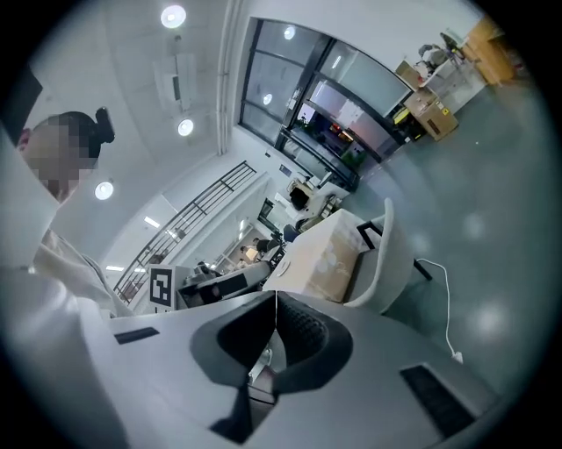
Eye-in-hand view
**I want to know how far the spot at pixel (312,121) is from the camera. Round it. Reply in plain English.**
The spot at pixel (312,121) lies at roughly 3.0 meters from the camera.

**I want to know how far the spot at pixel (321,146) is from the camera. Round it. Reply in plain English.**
The spot at pixel (321,146) lies at roughly 3.2 meters from the camera.

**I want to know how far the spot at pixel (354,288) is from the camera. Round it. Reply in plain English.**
The spot at pixel (354,288) lies at roughly 0.6 meters from the camera.

